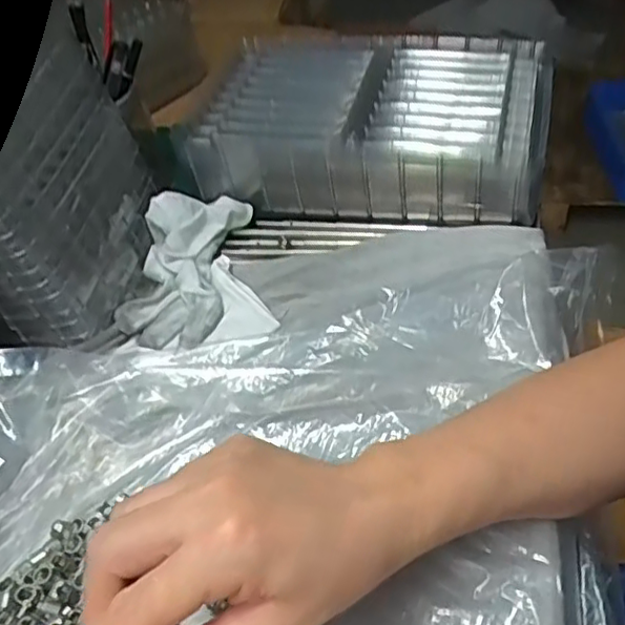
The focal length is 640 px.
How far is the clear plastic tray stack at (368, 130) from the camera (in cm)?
56.2
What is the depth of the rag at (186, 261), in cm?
46.9
